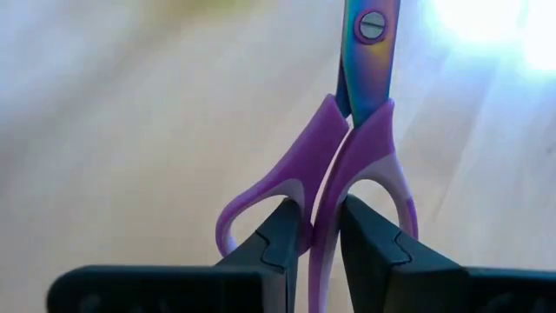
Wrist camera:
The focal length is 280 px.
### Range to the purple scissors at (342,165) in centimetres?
9.5

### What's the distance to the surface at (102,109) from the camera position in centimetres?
22.1

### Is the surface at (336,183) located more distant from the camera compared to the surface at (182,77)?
no

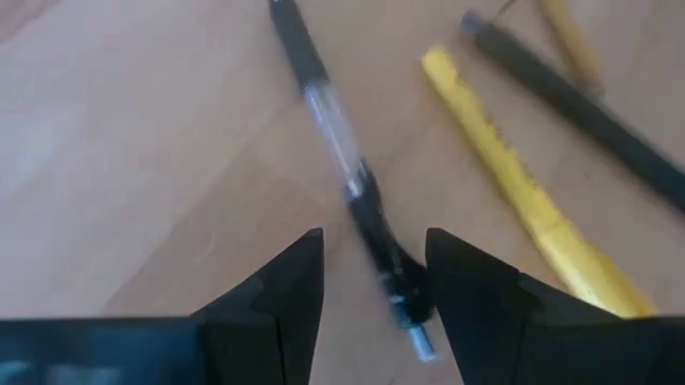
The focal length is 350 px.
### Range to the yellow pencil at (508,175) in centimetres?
11.2

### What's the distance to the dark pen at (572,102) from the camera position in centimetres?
12.2

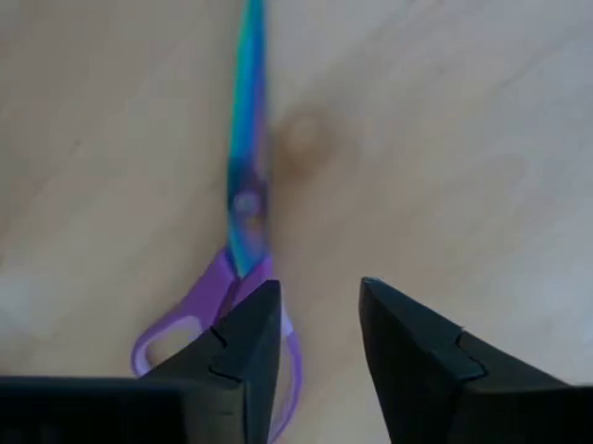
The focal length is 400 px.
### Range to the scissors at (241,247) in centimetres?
16.8

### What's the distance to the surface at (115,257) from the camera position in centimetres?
16.6

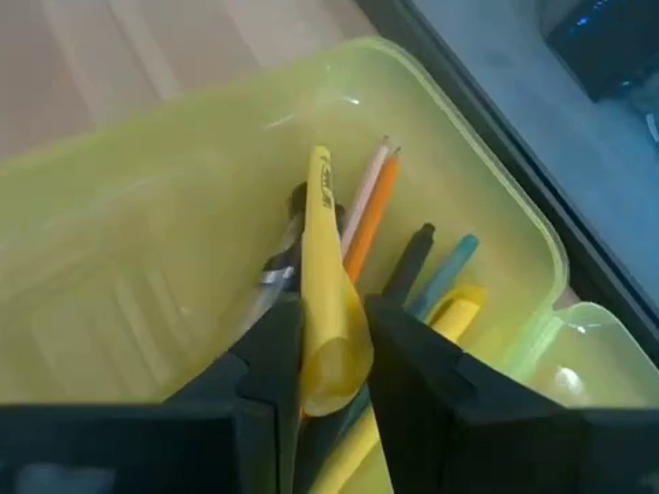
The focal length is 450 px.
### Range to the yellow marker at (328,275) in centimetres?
10.5

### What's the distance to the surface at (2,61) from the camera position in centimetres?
16.8

